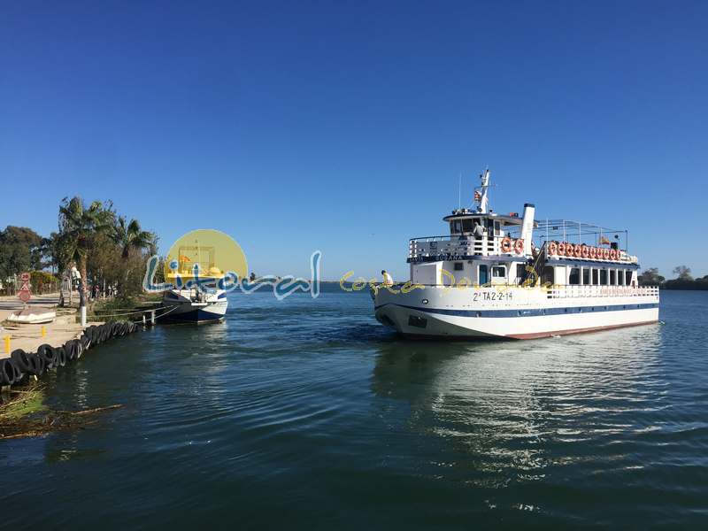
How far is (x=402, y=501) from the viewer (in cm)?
743

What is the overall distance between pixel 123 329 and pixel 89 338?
6.70m

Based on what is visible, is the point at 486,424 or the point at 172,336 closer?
the point at 486,424

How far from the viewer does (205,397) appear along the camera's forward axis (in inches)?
529

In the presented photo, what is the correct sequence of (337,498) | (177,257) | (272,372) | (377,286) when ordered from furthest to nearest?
(177,257) → (377,286) → (272,372) → (337,498)

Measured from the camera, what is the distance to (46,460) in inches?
341

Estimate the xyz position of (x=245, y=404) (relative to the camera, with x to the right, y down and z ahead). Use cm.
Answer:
(-310, 398, 1275)

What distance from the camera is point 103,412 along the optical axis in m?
11.8

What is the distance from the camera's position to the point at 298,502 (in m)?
7.39

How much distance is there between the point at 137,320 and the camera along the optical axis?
35.8 meters

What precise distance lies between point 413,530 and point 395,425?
462 centimetres

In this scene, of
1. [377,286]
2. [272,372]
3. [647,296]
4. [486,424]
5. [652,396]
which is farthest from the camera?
[647,296]

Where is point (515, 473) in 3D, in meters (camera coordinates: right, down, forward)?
(3.09, 3.97, 8.55)

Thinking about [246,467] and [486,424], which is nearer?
[246,467]

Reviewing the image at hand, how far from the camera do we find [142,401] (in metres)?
13.0

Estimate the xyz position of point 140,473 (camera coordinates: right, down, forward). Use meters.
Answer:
(-3.93, 3.81, 8.20)

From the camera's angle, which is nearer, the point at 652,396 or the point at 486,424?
the point at 486,424

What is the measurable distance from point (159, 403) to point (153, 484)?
5.55 m

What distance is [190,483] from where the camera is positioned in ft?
25.7

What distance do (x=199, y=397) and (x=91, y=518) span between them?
22.0 ft

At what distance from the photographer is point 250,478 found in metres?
8.13

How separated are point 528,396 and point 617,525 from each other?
7.37 meters

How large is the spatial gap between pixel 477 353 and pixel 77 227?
32.5 metres
